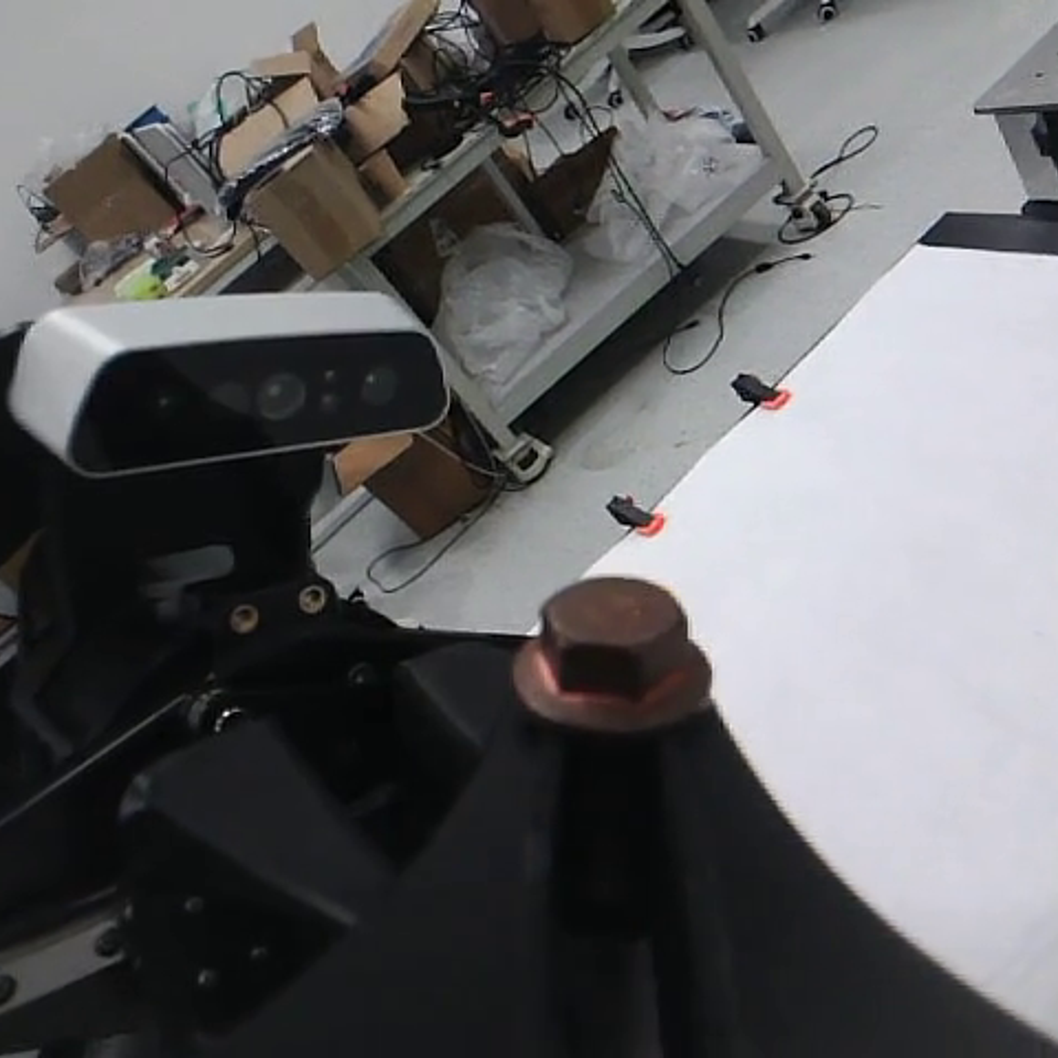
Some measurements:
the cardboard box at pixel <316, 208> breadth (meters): 0.21
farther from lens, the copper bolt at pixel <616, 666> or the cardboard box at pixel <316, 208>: cardboard box
